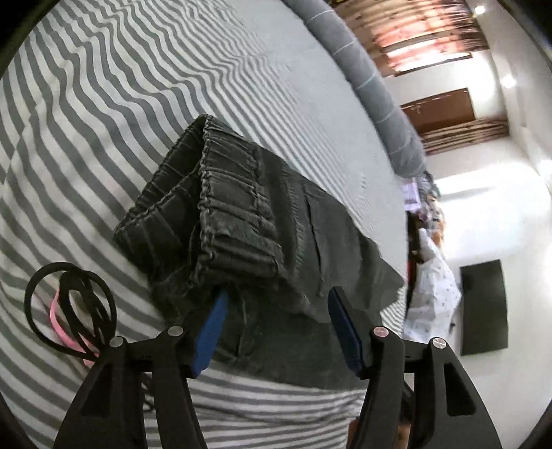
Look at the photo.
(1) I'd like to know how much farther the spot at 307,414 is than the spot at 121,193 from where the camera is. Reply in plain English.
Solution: The spot at 307,414 is farther by 5.1 inches.
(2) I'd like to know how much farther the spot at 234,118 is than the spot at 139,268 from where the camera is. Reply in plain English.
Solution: The spot at 234,118 is farther by 3.4 inches.
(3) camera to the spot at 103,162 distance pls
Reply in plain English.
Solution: Depth: 4.1 inches.
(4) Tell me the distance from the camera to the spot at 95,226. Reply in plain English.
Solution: That's 3.9 inches.
